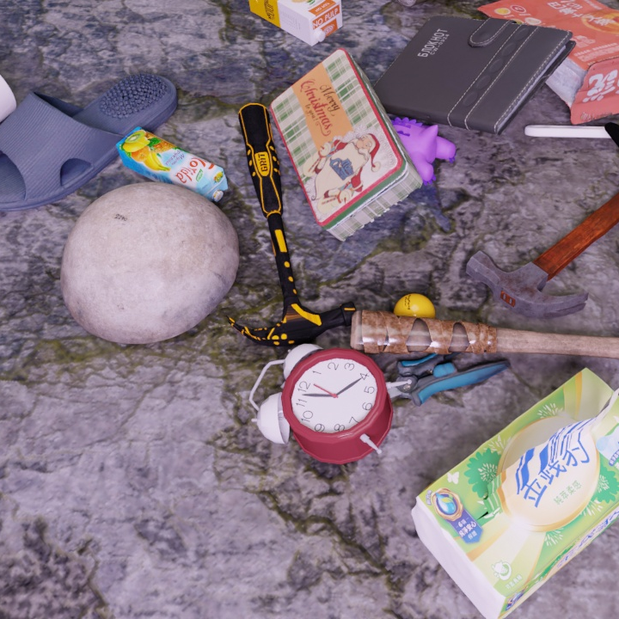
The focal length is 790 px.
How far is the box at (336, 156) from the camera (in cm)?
85.2
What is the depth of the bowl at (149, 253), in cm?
75.9
